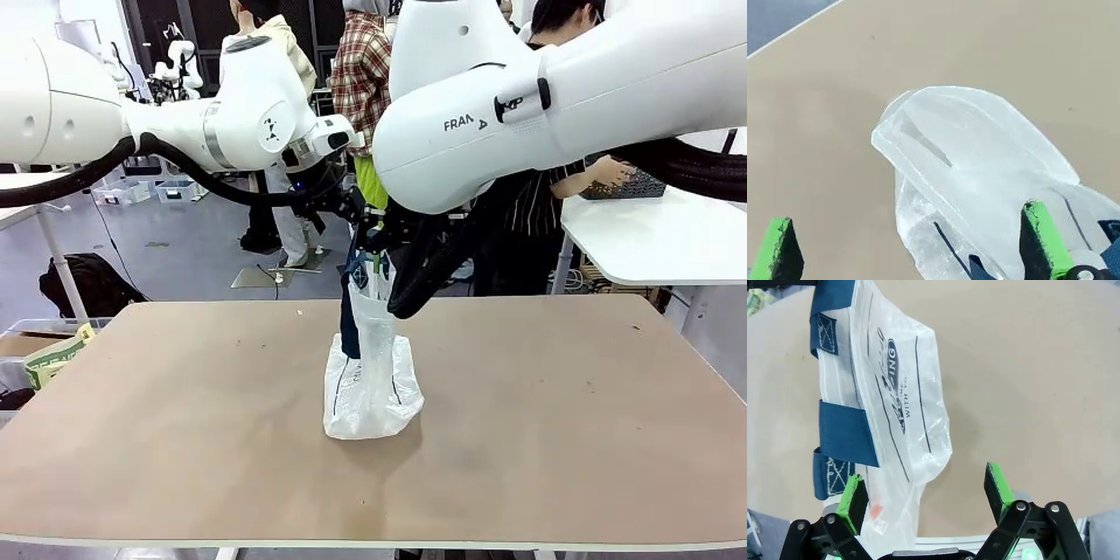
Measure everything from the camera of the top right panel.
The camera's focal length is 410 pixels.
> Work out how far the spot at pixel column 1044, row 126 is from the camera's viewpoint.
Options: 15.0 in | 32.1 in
15.0 in
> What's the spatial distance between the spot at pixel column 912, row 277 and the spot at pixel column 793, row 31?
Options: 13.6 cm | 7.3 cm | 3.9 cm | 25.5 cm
25.5 cm
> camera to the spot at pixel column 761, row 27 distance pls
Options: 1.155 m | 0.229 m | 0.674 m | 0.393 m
1.155 m
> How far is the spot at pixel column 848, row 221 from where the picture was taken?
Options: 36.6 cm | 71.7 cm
36.6 cm
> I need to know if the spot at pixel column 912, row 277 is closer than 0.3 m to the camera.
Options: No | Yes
No
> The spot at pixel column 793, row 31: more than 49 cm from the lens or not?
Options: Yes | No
No
